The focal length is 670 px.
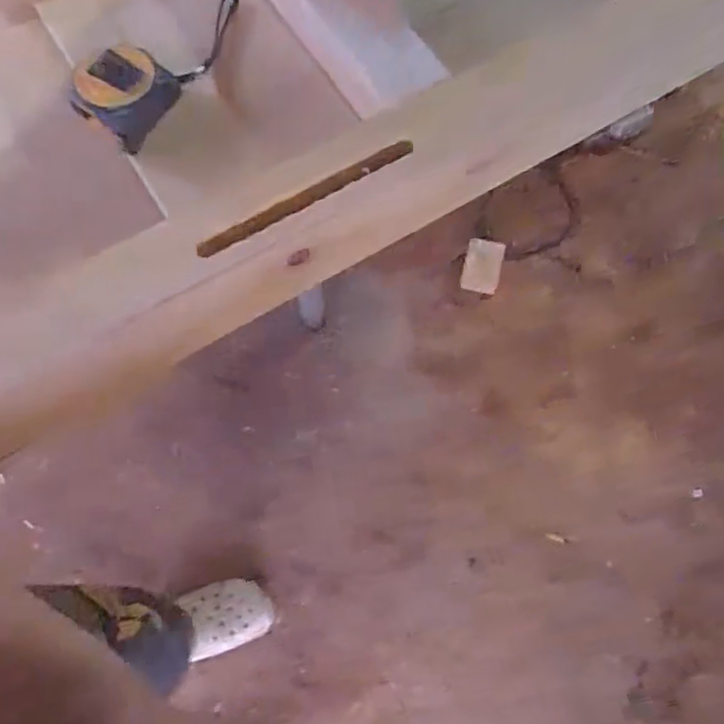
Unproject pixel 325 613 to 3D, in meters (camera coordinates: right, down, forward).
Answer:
(-0.064, 0.443, 1.173)

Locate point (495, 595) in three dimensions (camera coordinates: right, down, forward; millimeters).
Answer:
(236, 412, 1175)

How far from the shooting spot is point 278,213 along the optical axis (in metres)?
0.401

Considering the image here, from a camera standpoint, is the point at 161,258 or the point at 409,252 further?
the point at 409,252

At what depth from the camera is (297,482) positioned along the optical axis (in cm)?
125.8

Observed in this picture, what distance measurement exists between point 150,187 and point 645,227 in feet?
4.092

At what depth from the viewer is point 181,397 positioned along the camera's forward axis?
4.237 feet

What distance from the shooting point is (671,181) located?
143.1 cm

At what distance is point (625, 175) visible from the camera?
1433 mm

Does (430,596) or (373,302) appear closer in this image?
(430,596)

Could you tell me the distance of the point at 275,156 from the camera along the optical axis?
44.3 centimetres

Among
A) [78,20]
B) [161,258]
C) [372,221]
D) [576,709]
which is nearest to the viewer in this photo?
[161,258]

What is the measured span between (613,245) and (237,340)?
81.9 centimetres

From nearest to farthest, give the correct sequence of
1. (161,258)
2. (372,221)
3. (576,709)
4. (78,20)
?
(161,258), (372,221), (78,20), (576,709)

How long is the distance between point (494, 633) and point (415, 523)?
23.1 cm

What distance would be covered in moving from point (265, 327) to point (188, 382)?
187 mm

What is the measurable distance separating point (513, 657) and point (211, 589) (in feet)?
1.733

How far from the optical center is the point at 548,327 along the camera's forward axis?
140.7 cm

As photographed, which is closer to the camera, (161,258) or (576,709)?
(161,258)

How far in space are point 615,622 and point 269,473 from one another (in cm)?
66.5

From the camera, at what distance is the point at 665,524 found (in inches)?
47.98

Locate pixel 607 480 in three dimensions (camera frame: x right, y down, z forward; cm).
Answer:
(47.4, 22.8, 128.4)

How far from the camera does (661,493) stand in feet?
4.111
